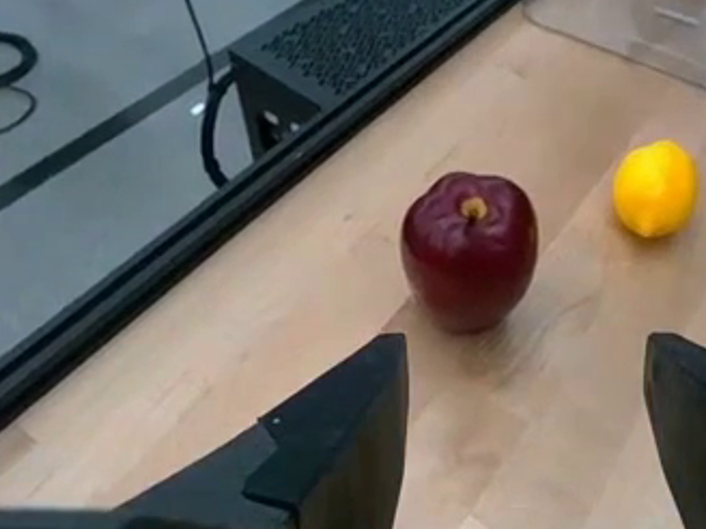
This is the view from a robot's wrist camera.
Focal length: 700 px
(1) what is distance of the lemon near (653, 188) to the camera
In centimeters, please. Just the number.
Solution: 39.0
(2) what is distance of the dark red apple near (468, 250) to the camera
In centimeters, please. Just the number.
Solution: 32.5
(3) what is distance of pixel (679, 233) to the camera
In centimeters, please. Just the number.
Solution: 41.7
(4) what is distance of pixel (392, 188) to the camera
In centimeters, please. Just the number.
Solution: 45.6
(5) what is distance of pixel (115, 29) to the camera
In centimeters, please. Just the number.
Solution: 215.3
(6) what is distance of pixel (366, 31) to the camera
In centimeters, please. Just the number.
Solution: 106.7
